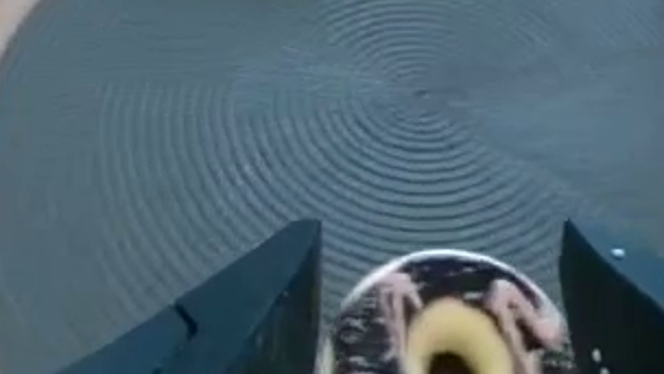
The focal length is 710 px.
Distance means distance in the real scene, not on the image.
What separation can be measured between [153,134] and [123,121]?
0.016m

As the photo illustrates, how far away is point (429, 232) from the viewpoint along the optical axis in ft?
0.928

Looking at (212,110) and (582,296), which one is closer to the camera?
(582,296)

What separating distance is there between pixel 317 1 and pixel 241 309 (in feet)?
1.006

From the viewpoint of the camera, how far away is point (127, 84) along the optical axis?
32.3 cm

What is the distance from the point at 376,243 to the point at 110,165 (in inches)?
4.48

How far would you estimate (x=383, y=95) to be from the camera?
32.4cm

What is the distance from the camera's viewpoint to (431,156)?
0.303m

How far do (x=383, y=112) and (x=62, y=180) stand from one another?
5.39 inches

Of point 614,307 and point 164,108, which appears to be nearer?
point 614,307

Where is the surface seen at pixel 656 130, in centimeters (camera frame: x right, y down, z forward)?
(15.0, -2.6, 31.6)

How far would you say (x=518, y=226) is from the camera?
0.932 feet

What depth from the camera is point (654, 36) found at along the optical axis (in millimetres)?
354

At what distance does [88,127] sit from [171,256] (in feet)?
0.249

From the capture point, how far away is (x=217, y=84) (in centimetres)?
32.4

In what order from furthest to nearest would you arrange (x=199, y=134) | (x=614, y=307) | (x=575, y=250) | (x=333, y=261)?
(x=199, y=134) > (x=333, y=261) > (x=575, y=250) > (x=614, y=307)

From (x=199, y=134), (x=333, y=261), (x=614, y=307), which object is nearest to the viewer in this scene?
(x=614, y=307)

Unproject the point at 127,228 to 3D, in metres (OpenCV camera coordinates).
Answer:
(-0.078, 0.015, 0.279)

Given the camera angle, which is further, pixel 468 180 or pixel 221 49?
pixel 221 49

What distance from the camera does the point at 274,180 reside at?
0.294m

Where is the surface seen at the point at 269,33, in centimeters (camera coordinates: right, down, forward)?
(-3.0, -7.5, 34.5)

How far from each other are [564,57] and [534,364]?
18.0 centimetres

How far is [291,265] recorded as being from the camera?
8.6 cm
